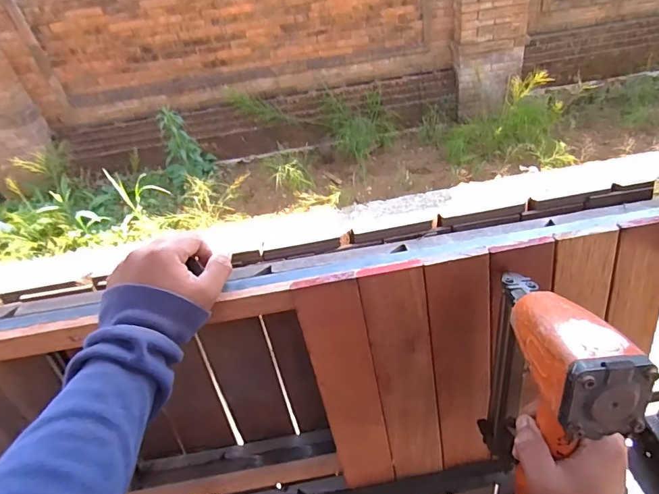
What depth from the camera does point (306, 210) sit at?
2928 mm

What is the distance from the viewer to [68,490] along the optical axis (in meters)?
0.286

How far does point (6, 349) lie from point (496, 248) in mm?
496

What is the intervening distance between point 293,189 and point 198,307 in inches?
96.49

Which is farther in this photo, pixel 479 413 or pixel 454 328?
pixel 479 413

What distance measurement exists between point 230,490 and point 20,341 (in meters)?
0.326

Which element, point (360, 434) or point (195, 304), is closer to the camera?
point (195, 304)

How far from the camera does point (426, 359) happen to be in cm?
47.5

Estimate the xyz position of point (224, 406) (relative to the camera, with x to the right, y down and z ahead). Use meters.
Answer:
(-0.139, 0.216, 0.605)

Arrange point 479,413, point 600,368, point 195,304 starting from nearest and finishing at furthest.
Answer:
point 600,368, point 195,304, point 479,413

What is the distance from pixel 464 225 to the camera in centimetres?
47.3

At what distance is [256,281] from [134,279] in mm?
112

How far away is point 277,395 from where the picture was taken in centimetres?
59.2

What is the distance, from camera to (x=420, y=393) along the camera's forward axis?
1.649ft

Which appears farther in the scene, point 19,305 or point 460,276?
point 19,305

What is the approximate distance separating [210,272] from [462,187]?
2.577m

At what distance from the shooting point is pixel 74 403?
333 millimetres

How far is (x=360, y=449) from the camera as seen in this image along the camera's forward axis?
549mm

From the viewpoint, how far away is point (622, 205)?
45.5cm

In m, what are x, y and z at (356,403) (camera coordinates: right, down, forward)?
(0.033, 0.182, 0.504)

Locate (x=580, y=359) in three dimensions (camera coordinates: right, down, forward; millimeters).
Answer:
(158, 71, 256)

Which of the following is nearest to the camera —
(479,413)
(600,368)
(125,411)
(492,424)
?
(600,368)

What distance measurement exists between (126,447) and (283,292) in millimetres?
173
